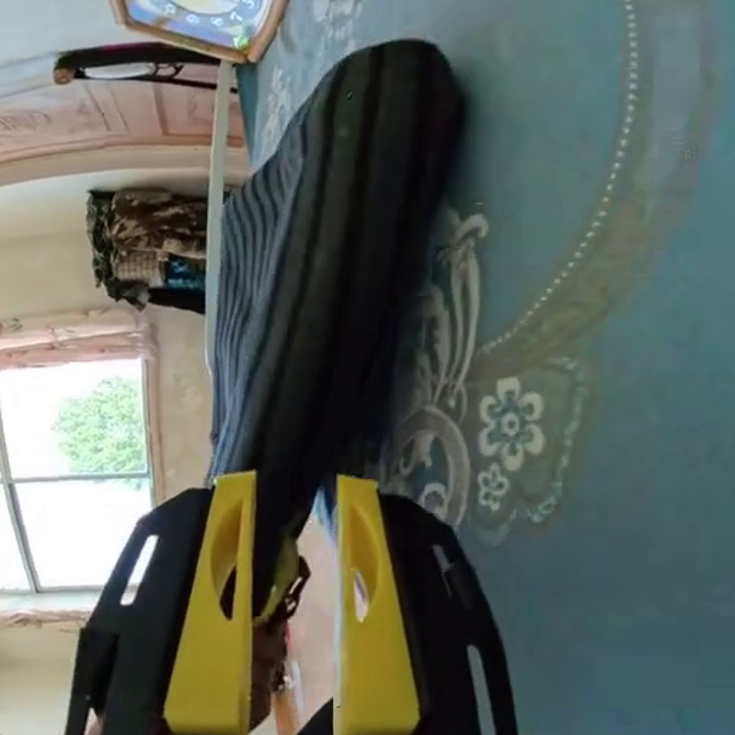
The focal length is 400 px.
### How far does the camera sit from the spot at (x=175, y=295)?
261 cm

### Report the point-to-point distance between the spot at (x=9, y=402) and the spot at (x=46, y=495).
100 cm

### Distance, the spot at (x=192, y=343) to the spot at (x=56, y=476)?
189 cm

